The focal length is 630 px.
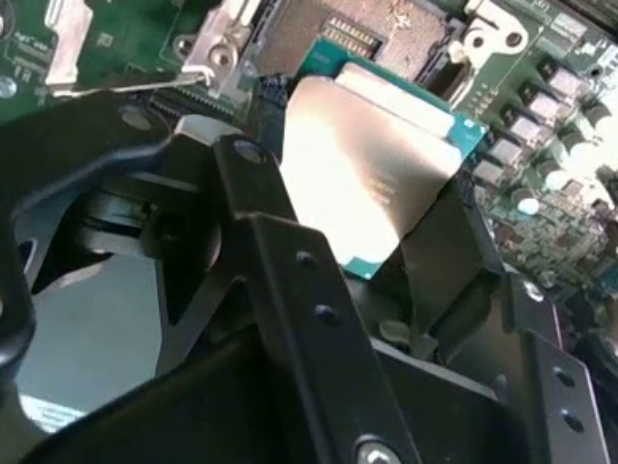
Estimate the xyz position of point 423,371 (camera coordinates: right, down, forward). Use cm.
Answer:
(1.6, 2.0, 9.1)

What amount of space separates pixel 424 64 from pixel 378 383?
156mm

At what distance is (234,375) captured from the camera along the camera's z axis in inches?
2.92

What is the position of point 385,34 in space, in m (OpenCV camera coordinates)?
(0.025, -0.065, 0.202)

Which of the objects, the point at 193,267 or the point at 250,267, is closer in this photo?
the point at 250,267

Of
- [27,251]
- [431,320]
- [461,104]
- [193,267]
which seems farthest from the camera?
[461,104]

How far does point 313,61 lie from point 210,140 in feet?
0.102

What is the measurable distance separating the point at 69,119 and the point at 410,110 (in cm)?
7.5

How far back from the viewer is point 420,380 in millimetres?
89

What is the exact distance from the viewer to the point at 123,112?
105 millimetres

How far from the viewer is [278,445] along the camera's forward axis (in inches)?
2.72

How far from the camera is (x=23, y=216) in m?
0.079

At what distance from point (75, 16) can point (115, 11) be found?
0.059 meters

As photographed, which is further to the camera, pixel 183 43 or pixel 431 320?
pixel 183 43

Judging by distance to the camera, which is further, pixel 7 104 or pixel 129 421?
pixel 7 104

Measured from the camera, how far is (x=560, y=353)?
101 mm

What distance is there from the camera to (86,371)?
185 millimetres

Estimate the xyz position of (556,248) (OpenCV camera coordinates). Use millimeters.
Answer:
(103, 7, 261)

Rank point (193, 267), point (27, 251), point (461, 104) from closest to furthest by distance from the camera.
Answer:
point (27, 251), point (193, 267), point (461, 104)

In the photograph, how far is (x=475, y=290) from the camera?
0.129 m

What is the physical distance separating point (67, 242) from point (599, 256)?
0.228 meters

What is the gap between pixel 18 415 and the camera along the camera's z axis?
0.066 meters
